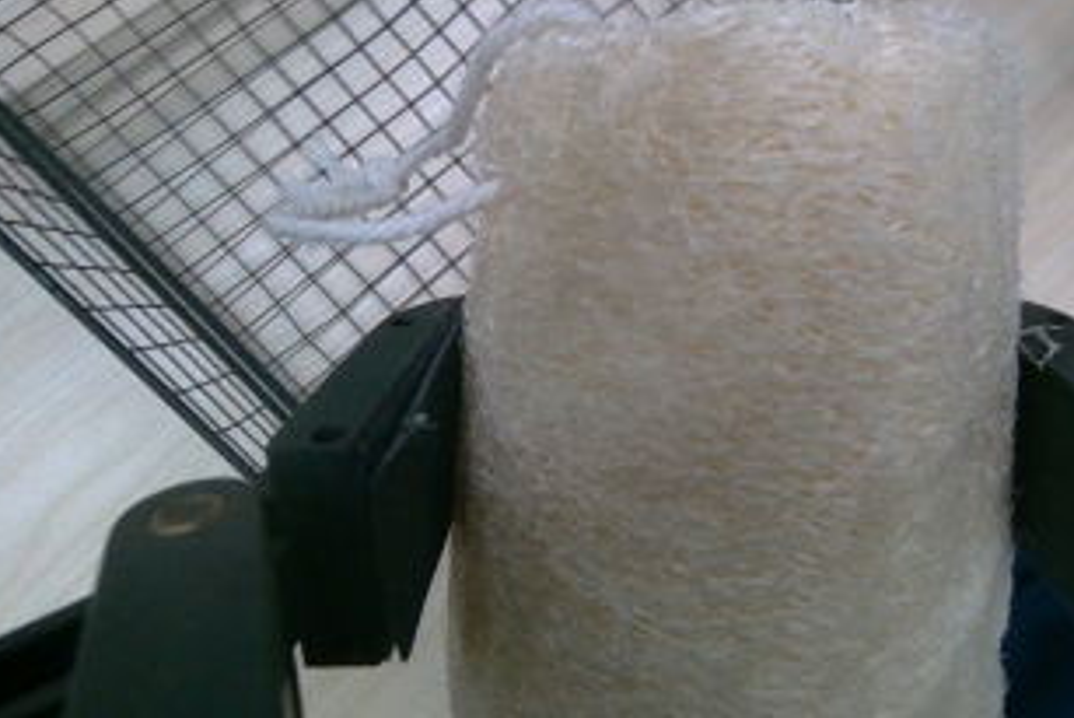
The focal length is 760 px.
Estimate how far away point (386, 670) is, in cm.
25.8
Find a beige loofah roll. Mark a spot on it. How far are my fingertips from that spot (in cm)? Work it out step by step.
Where the fingertips would meet: pixel (712, 348), depth ≈ 11.4 cm
Beige loofah roll: pixel (746, 387), depth ≈ 6.8 cm
Forward = object depth − fingertip depth = 6.8 − 11.4 = -4.6 cm
Right of the fingertips ≈ -0.1 cm
Down from the fingertips ≈ 0.1 cm
Total distance = √(forward² + right² + down²) = √((-4.6)² + (-0.1)² + 0.1²) = 4.6 cm
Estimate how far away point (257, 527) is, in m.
0.062
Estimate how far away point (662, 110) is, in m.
0.068
